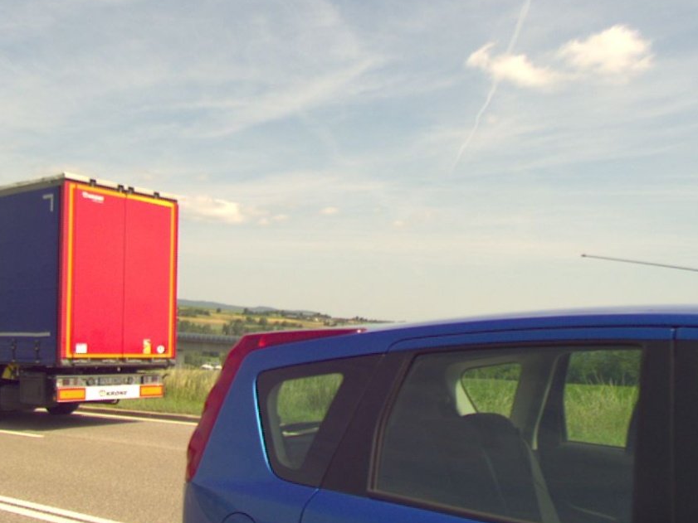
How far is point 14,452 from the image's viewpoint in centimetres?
1031

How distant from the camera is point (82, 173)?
12.3 meters

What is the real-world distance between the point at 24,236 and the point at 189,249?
10.0 ft

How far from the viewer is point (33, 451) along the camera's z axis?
1039 cm

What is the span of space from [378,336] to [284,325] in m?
0.30

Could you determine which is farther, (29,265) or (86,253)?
(29,265)

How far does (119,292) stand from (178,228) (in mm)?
1246

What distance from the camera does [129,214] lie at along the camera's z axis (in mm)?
11600

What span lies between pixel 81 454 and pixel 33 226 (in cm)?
436

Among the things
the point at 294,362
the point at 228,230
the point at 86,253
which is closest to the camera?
the point at 294,362

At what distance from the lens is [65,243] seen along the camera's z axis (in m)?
12.4

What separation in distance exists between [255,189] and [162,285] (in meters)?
2.64

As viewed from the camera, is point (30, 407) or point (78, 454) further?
point (30, 407)

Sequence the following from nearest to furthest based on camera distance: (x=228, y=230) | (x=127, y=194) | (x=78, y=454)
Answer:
1. (x=78, y=454)
2. (x=127, y=194)
3. (x=228, y=230)

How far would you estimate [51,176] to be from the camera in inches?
497

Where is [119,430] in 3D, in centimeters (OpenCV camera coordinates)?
(-383, 273, 1324)

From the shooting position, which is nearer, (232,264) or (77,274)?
(77,274)

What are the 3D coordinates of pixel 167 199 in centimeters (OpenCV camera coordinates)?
(-262, -88, 1175)

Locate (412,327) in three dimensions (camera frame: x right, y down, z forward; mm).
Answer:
(212, 229, 2966)

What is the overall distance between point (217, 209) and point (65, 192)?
2396mm

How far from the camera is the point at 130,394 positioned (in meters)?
4.52

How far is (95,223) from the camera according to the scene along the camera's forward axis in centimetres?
1203

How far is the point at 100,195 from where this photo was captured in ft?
39.5
